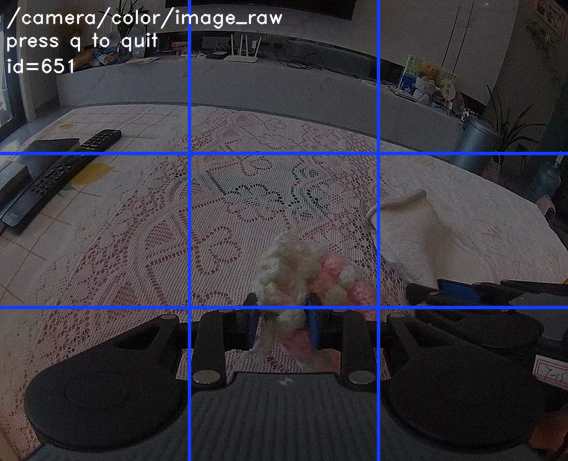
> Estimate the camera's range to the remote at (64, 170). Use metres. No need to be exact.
0.23 metres.
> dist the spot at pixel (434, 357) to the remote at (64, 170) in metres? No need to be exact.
0.38 metres.
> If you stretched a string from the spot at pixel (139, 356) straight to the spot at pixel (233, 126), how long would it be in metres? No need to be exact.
0.37 metres.
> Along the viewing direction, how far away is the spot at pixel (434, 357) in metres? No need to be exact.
0.06 metres.
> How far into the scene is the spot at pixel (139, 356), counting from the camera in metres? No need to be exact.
0.06 metres.
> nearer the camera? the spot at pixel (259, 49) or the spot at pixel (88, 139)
The spot at pixel (88, 139).
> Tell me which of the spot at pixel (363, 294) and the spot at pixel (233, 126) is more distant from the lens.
The spot at pixel (233, 126).
